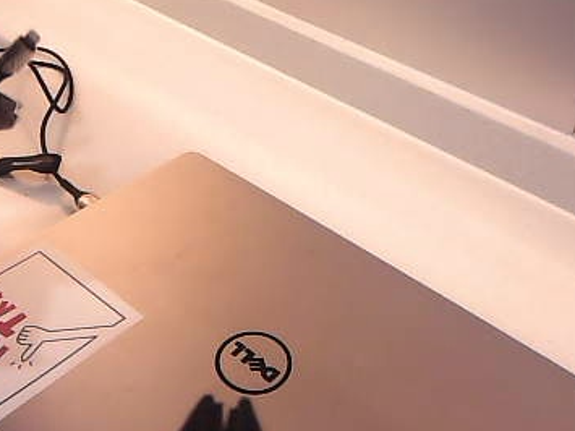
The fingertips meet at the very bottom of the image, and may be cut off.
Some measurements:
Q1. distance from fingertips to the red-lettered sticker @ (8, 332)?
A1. approx 32.9 centimeters

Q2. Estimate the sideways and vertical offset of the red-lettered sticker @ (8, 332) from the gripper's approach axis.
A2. 14.6 centimeters left and 20.5 centimeters down

